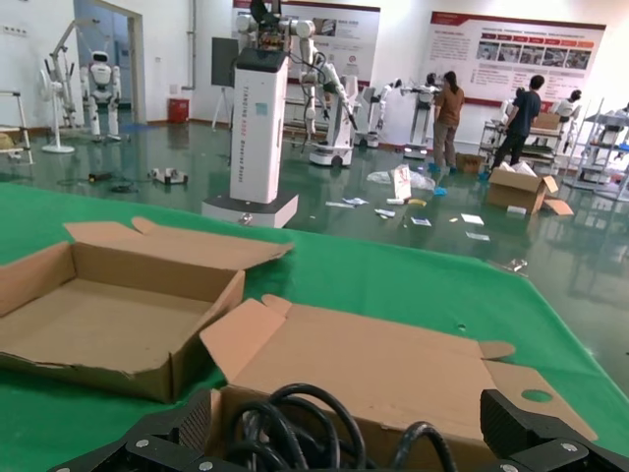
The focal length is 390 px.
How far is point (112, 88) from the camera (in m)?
5.461
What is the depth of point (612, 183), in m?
5.465
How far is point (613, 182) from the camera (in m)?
5.459
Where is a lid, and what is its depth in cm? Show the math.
Pixel: (392, 365)
Opposite edges: (202, 338), (571, 409)
Size in pixels = √((571 − 202)² + (409 − 338)²) = 376 px
Real size ≈ 34.0 cm
Distance from the camera = focal length × real size ÷ size in pixels = 390 × 34.0 ÷ 376 = 35.3 cm
